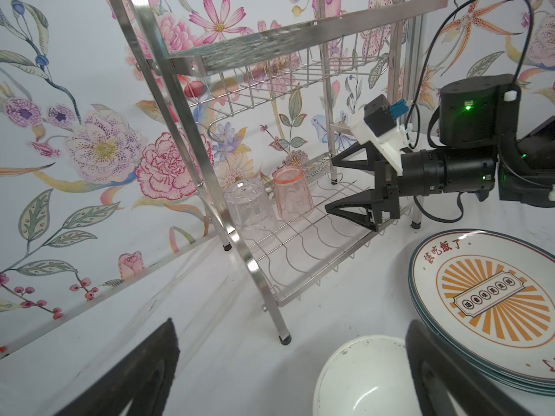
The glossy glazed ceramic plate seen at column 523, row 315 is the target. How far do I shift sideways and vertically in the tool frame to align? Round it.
28cm right / 16cm down
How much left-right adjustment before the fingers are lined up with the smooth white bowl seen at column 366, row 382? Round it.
7cm right
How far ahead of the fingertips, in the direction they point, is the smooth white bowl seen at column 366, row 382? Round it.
7cm
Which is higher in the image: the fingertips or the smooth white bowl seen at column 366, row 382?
the fingertips
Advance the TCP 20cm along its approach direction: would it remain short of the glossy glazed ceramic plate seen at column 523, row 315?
no
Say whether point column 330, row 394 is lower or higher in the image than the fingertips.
lower
